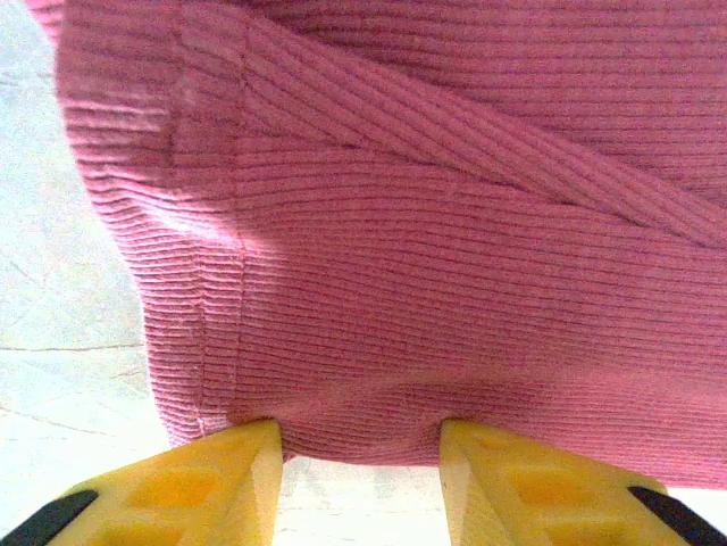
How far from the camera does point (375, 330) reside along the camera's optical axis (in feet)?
0.252

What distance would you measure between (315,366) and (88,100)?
0.053m

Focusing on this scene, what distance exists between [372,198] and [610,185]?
0.035m

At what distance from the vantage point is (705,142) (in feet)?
0.208

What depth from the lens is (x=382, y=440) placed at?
9.2cm

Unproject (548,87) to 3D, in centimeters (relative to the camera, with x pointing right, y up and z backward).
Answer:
(2.6, 2.5, -6.0)

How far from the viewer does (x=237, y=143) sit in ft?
0.197

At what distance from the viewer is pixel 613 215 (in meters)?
0.067

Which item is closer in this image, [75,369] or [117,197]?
[117,197]

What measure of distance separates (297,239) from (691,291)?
0.064 m

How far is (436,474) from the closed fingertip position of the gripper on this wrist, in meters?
0.027

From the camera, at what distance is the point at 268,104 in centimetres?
5.8

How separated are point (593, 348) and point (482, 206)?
3.3 centimetres

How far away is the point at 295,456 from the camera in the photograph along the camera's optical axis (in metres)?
0.106

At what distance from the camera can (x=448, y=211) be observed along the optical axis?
0.066 metres

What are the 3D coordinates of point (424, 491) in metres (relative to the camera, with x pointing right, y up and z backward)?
(0.017, -0.055, -0.112)

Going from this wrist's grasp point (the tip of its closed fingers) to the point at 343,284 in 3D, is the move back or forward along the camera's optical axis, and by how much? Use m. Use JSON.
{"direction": "back", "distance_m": 0.020}

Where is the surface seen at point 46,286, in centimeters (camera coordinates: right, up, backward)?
(-5.8, -0.2, -8.2)

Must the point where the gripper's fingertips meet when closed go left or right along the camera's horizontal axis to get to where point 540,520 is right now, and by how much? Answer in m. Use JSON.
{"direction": "right", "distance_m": 0.023}

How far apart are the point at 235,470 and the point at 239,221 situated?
3.8 cm

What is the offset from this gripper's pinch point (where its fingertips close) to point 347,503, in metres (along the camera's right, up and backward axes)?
(-0.003, -0.024, -0.023)

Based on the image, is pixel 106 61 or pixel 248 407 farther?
pixel 248 407

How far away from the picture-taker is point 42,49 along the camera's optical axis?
0.199ft

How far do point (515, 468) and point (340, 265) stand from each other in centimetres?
4.2
